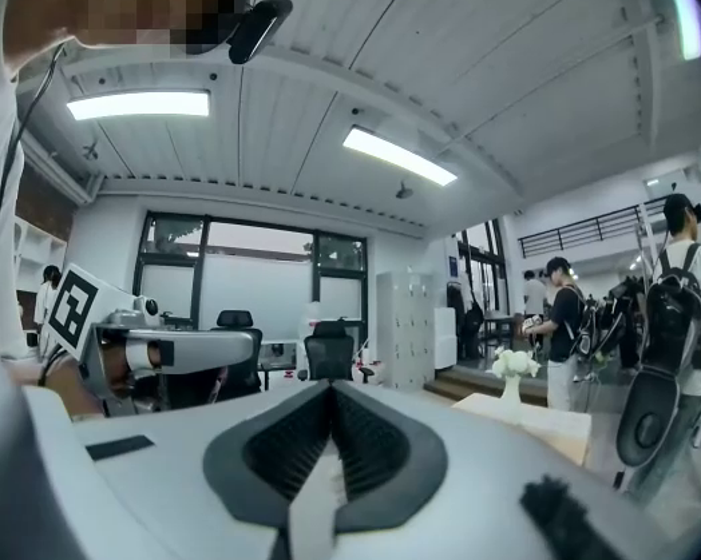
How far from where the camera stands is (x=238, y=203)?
7.767ft

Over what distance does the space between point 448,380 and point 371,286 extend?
6.442 ft

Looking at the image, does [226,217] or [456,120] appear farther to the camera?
[226,217]

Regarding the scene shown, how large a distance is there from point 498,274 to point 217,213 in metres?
6.643

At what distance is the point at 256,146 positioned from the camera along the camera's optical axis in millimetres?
1719

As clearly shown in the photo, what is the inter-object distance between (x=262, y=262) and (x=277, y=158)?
1461 mm

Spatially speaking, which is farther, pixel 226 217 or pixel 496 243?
pixel 496 243

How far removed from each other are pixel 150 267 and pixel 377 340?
3480mm

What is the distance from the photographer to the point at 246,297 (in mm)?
2591

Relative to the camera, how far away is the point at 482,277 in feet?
16.266

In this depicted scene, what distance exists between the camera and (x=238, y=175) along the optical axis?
212.6cm

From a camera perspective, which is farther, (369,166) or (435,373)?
(435,373)

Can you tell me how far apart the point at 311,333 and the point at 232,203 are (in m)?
1.992

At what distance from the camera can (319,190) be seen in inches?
103.61

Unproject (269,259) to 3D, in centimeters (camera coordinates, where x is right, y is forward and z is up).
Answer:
(-119.2, 282.6, 29.9)

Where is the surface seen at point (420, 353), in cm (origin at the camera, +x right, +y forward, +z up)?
(107.4, 290.1, -111.2)

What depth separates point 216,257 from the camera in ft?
8.110

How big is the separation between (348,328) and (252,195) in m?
2.460

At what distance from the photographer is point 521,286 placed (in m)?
4.776

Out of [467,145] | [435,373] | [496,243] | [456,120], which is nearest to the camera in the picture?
[456,120]

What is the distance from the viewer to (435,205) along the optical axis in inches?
120.10

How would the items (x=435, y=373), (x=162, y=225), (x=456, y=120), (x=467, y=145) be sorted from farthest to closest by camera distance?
(x=435, y=373), (x=162, y=225), (x=467, y=145), (x=456, y=120)

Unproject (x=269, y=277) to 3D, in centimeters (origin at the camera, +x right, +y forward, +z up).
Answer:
(-117.2, 278.5, 4.0)
